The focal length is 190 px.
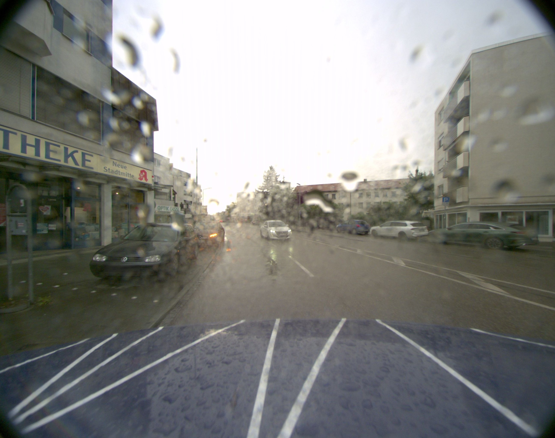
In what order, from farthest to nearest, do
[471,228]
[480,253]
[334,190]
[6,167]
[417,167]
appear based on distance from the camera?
[334,190] > [417,167] > [471,228] > [480,253] > [6,167]

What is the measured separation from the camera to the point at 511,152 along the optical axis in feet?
46.0

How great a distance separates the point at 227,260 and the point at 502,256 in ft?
37.1

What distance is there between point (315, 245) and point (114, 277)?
8816 mm

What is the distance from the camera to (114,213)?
37.2 feet

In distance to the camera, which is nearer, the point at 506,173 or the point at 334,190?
the point at 506,173

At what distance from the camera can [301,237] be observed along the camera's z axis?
623 inches

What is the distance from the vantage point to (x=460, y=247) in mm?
10561

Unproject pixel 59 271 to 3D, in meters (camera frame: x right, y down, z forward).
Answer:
(-6.49, 1.49, 5.77)

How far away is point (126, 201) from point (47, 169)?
12.1ft

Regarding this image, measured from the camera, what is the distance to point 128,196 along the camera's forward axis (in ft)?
35.3

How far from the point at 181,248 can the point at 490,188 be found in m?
20.9

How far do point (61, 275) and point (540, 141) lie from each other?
86.3 feet

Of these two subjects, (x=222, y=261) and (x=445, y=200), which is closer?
(x=222, y=261)

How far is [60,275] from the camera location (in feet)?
18.1

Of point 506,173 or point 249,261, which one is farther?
point 506,173

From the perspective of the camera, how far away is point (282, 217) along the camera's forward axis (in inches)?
1814

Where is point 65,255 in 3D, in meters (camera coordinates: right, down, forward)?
(-8.66, 1.37, 7.91)

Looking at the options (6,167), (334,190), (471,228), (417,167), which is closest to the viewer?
(6,167)

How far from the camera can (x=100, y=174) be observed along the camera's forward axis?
9065mm

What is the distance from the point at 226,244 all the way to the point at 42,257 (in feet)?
26.0

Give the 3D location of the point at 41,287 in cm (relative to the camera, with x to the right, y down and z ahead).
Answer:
(-553, 155, 454)

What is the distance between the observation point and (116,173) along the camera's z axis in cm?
979
